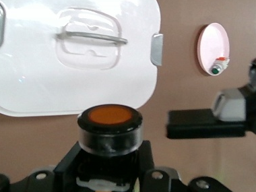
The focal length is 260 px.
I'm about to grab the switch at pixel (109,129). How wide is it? Looks like 2.9 centimetres.
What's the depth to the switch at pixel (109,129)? About 11.9 centimetres from the camera.
